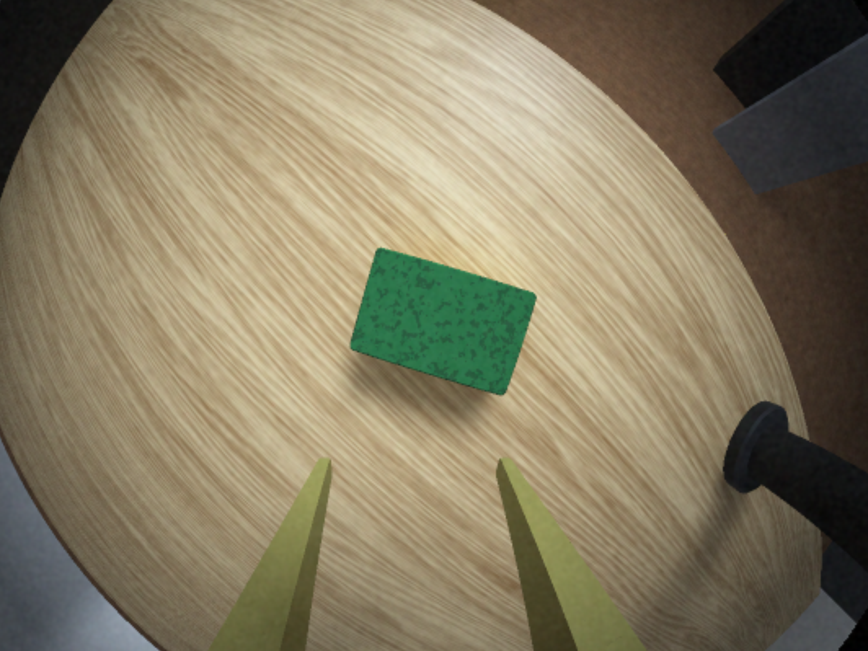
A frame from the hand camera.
The spot at x=349, y=82 lies ahead of the gripper tips, along the gripper axis, by 16 cm.
To bring the fingertips to the sponge at x=442, y=320, the gripper must move 2 cm right, 4 cm up and 7 cm forward.
The along-axis distance from the fingertips to the spot at x=646, y=550 works out to 2 cm.
The horizontal and vertical correction to target the spot at x=349, y=82 is 4 cm left and 20 cm up.
Measured from the fingertips, the spot at x=211, y=338 is 20 cm away.
